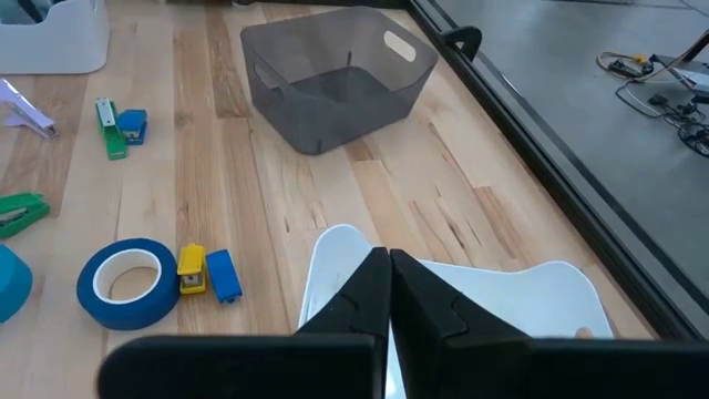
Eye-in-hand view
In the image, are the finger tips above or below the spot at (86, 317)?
above

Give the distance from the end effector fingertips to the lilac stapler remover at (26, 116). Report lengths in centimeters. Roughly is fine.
39 cm

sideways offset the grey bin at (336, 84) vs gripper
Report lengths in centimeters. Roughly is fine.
left: 4 cm

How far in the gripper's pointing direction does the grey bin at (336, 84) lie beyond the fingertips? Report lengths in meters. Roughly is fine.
0.41 m

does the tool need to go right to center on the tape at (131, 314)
no

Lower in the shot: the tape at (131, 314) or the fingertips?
the tape at (131, 314)

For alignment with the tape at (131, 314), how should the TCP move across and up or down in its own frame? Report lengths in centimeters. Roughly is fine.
left: 16 cm and down: 10 cm

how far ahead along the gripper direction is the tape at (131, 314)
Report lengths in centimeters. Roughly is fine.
10 cm

